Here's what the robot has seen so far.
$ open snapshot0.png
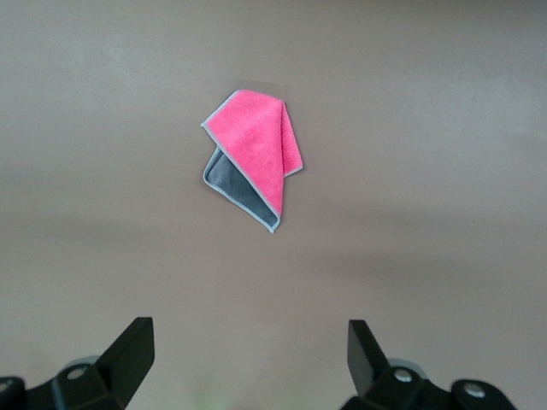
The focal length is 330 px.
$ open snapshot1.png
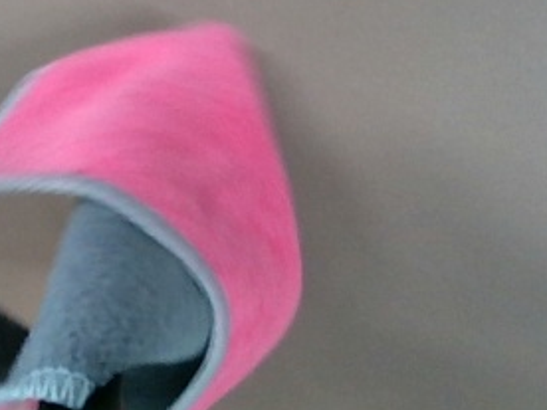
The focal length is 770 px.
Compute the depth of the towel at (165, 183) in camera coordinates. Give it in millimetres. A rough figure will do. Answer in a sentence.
The camera is 200 millimetres from the towel at (165, 183).
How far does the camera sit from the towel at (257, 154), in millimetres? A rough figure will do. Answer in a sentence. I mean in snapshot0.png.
The depth is 539 millimetres.
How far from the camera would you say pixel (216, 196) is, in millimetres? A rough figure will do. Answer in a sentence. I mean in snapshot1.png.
The camera is 215 millimetres from pixel (216, 196).
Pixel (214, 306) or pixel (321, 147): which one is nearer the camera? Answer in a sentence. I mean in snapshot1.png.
That would be pixel (214, 306).
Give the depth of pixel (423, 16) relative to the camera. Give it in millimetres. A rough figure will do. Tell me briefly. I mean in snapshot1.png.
Somewhere near 318 millimetres.
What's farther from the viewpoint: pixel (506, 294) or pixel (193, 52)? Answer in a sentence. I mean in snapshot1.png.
I think pixel (506, 294).
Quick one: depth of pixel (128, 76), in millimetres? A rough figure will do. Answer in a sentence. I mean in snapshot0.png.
The camera is 524 millimetres from pixel (128, 76).
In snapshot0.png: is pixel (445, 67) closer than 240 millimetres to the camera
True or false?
False.
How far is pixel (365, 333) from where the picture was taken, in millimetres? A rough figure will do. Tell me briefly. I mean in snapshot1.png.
353 millimetres from the camera.
